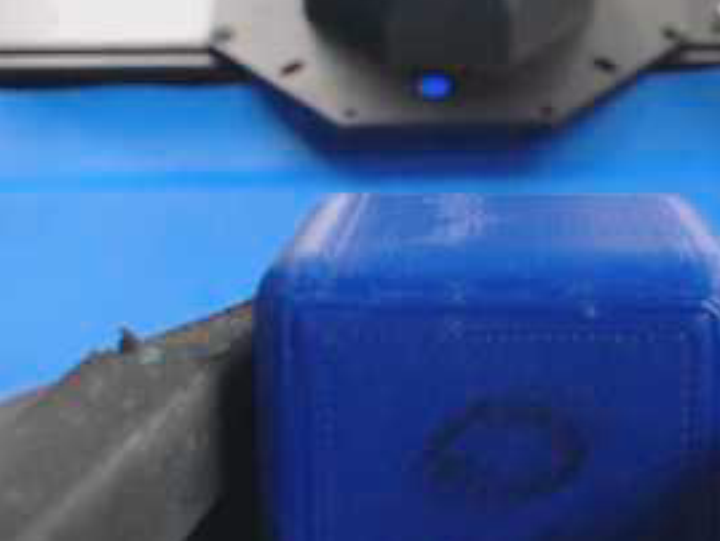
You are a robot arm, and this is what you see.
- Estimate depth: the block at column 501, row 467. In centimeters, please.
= 13.3
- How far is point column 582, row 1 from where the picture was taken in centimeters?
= 69.5
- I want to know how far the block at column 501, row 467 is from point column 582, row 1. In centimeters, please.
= 58.2
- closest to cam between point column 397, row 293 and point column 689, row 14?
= point column 397, row 293
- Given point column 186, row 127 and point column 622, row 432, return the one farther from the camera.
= point column 186, row 127
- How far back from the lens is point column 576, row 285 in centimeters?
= 13.1
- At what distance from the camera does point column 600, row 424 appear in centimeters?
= 13.1
